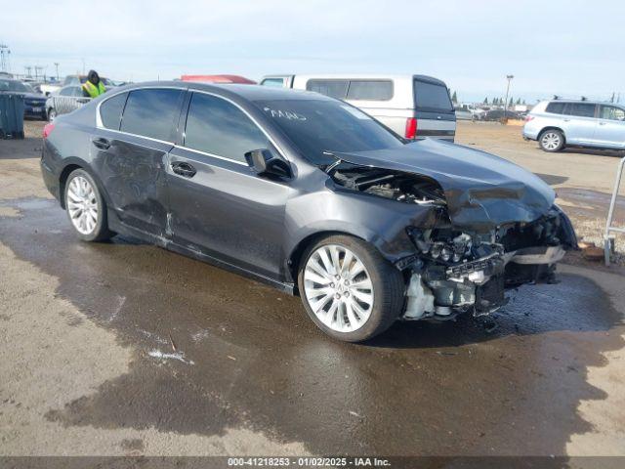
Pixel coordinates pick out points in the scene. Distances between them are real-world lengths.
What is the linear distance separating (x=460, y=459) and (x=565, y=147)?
18.6 meters

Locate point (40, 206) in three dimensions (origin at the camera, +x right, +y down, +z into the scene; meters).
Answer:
(-3.62, -0.37, 7.08)

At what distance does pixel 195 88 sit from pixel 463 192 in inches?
98.1

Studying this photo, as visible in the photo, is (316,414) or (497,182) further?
(497,182)

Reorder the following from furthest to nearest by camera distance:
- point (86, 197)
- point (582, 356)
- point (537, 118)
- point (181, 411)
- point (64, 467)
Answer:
point (537, 118)
point (86, 197)
point (582, 356)
point (181, 411)
point (64, 467)

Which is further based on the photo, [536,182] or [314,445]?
[536,182]

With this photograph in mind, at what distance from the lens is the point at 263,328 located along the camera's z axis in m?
3.85

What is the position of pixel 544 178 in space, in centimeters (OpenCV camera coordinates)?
(539, -131, 1238)

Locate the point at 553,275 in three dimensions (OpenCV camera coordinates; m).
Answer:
(1.92, 0.32, 4.25)

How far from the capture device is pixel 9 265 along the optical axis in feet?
15.9

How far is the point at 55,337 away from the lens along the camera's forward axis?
140 inches

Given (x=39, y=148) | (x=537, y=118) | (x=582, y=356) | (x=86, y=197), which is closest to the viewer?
(x=582, y=356)

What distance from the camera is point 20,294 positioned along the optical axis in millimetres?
4219

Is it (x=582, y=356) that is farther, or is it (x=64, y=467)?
(x=582, y=356)

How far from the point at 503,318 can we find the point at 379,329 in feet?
4.40

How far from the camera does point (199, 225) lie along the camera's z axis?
4.29 metres

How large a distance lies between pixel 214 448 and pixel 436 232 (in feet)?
6.38

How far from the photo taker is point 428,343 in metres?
3.78

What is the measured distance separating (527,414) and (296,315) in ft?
5.88

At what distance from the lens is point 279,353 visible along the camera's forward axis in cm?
351

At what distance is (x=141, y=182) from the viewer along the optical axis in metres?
4.69

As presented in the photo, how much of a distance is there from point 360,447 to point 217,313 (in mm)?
1782

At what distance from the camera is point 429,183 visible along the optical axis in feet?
12.0
